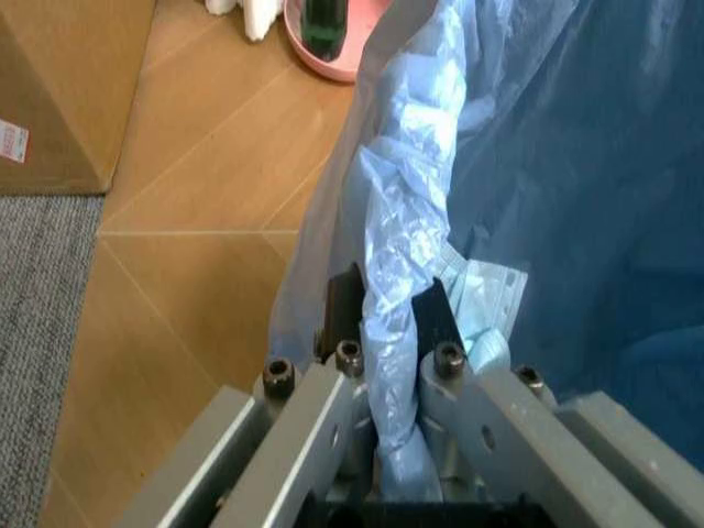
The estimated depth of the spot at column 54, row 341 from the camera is 378 mm.
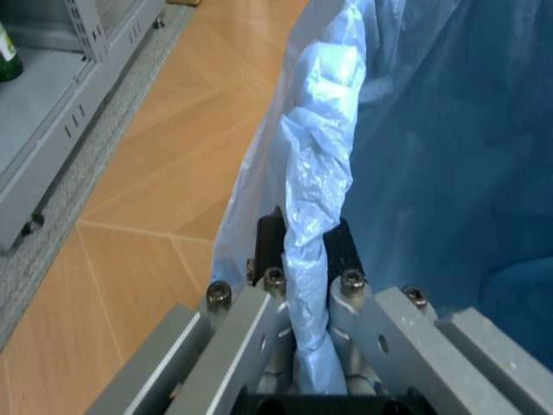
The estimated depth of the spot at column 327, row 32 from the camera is 112 mm.
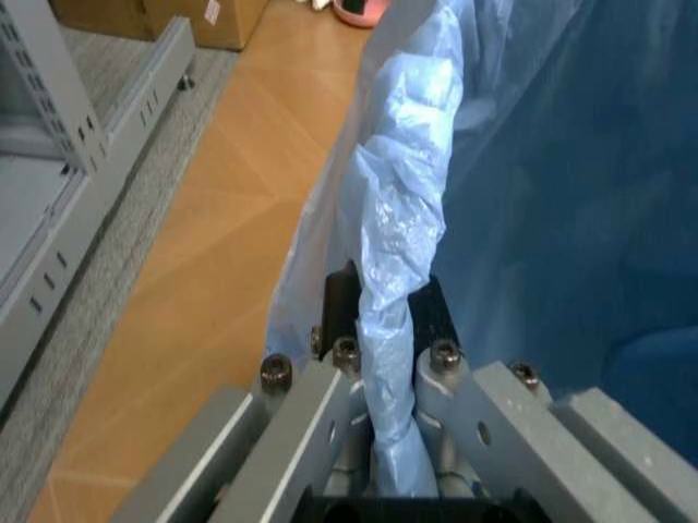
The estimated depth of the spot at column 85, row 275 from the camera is 574 mm.
